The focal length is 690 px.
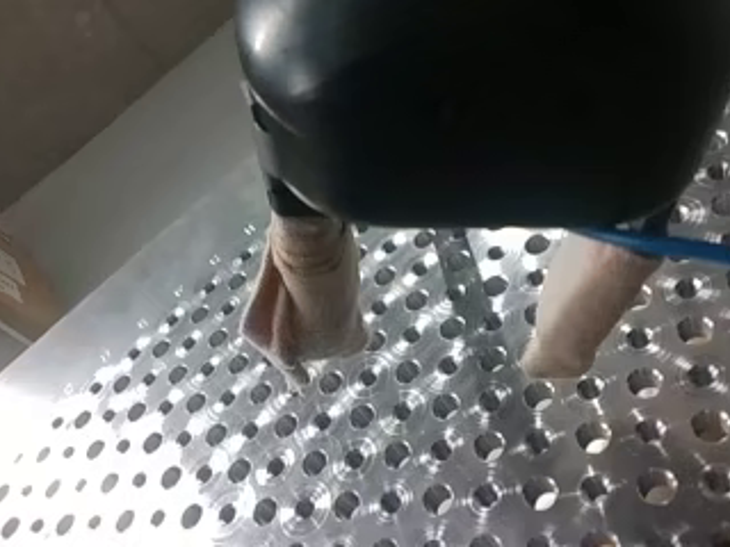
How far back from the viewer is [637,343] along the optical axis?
0.603 feet

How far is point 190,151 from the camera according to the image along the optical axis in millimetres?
1915

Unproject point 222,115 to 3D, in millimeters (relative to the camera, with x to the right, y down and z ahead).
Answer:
(-391, -437, 1967)

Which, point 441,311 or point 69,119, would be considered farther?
point 69,119

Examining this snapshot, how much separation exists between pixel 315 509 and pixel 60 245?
1.894m

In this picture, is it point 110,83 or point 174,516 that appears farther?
point 110,83

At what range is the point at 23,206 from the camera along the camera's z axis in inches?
86.94

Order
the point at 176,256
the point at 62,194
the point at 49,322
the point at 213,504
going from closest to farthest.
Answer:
the point at 213,504, the point at 176,256, the point at 49,322, the point at 62,194

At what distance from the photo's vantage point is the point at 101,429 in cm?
26.9

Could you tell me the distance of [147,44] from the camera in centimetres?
231.4

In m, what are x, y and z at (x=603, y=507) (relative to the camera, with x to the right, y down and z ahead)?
(0.057, 0.056, 0.161)

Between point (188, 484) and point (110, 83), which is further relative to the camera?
point (110, 83)

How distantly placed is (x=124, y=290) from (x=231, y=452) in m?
0.125

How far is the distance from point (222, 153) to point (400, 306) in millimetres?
1665

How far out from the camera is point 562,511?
0.542 ft

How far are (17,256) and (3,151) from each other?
640mm

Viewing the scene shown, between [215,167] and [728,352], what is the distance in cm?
171.7

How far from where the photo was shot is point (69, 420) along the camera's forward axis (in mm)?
282

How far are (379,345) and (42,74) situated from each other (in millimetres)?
2276

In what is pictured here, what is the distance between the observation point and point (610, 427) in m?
0.173

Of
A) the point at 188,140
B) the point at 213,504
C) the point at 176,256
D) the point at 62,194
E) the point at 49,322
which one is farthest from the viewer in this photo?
the point at 62,194

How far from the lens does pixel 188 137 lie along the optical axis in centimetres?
197.4

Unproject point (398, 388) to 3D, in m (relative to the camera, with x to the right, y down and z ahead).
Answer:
(0.010, 0.036, 0.214)
